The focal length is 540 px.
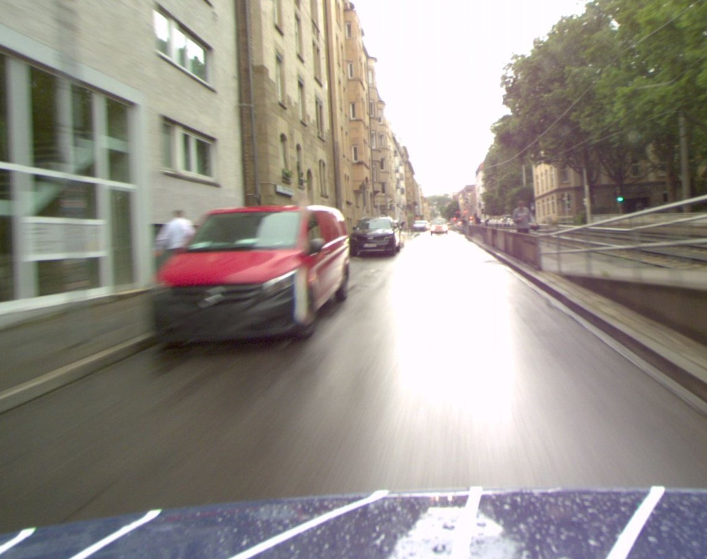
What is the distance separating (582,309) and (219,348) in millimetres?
5504

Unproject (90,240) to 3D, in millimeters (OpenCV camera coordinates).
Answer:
(-4668, -800, 11411)

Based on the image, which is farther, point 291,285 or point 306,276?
point 306,276

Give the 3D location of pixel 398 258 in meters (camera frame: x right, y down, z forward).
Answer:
(1.99, -0.85, 21.96)

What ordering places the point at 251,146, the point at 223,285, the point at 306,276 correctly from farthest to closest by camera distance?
the point at 251,146 → the point at 306,276 → the point at 223,285

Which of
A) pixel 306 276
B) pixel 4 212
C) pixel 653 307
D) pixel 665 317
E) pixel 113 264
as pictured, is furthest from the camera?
pixel 113 264

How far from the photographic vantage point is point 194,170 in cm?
1567

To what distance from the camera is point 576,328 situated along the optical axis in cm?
759

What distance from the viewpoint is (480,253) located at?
2412 cm

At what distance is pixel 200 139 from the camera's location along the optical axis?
52.6ft

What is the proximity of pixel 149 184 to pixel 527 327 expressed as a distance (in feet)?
30.0

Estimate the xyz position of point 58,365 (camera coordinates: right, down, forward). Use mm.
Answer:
(-3223, 917, 7273)

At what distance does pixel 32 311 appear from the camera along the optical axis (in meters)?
10.1

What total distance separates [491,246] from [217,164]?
11338 mm

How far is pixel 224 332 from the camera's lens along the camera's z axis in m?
6.64

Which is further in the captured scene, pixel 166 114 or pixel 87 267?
pixel 166 114

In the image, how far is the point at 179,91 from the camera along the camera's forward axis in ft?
48.0

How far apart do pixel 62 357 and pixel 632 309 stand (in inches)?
281

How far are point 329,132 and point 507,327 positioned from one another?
89.3ft

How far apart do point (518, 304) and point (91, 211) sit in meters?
9.32

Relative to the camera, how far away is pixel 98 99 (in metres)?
11.7

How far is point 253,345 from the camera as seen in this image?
6.83 m

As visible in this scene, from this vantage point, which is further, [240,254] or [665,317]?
[240,254]
